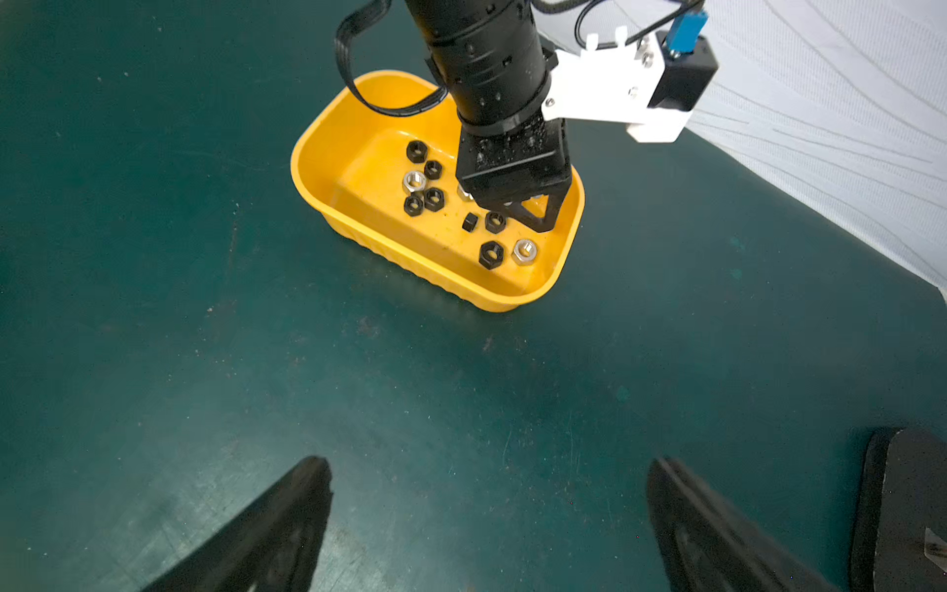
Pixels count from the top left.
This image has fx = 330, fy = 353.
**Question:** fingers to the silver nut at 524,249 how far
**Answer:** 28.2 centimeters.

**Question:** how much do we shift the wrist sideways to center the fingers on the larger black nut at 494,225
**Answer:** Right by 0.9 centimeters.

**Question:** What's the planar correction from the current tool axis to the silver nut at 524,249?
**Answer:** Right by 4.1 centimeters and down by 3.7 centimeters.

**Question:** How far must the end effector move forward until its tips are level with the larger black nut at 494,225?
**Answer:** 28.9 centimeters.

